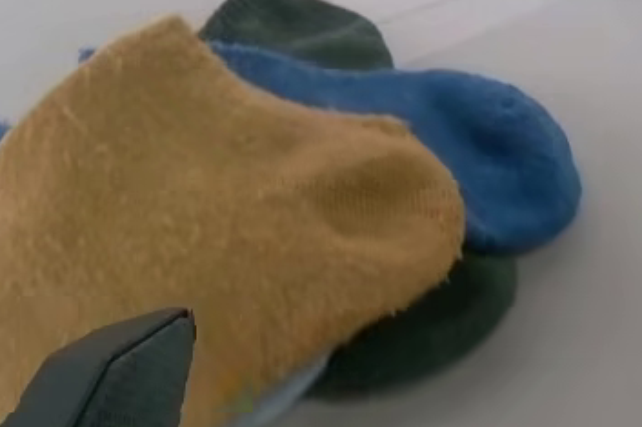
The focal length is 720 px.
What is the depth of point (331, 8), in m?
0.261
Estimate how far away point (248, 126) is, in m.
0.160
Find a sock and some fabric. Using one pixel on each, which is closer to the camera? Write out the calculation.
Sock: at (266, 13), depth ≈ 25.0 cm
Fabric: at (160, 184), depth ≈ 14.7 cm
Compare the depths: 14.7 < 25.0
Closer to the camera: fabric
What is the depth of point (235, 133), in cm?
15.8
